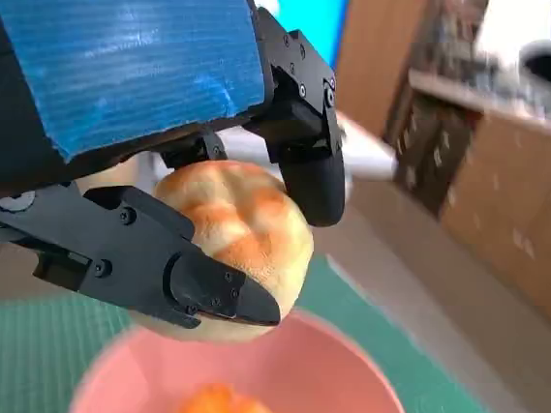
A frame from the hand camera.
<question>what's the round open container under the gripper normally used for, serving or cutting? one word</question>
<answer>serving</answer>
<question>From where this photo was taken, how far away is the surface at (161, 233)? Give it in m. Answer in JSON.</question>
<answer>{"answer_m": 0.09}</answer>
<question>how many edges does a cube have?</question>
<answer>12 edges</answer>
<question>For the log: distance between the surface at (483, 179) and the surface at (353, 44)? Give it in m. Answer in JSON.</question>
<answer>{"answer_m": 1.55}</answer>
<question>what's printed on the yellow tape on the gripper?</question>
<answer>the tape is blue, no print visible</answer>
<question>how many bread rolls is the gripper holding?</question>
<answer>just one</answer>
